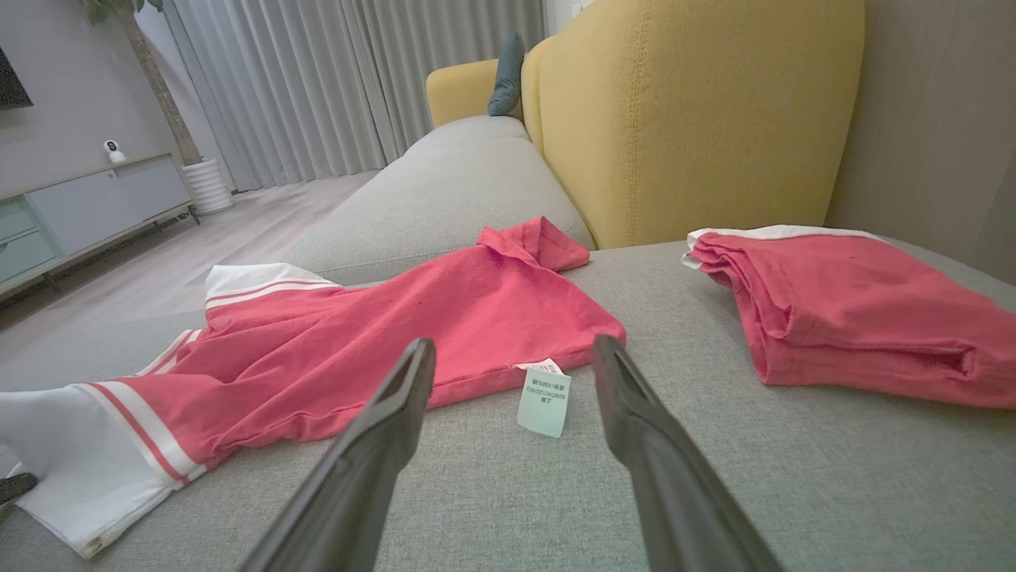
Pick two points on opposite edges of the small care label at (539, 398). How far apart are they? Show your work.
True size ≈ 2.6 cm
Endpoints: (520, 398), (568, 399)
Size in the image = √((568 - 520)² + (399 - 398)²) = 48 px
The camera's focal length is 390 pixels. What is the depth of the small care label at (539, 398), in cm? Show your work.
Depth = focal length × true size / size in the image = 390 × 2.6 / 48 = 21.1 cm
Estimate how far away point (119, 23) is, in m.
2.50
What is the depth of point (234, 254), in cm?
194.8
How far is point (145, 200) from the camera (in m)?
2.35
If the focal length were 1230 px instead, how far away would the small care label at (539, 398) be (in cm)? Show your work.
Depth = focal length × true size / size in the image = 1230 × 2.6 / 48 = 66.6 cm
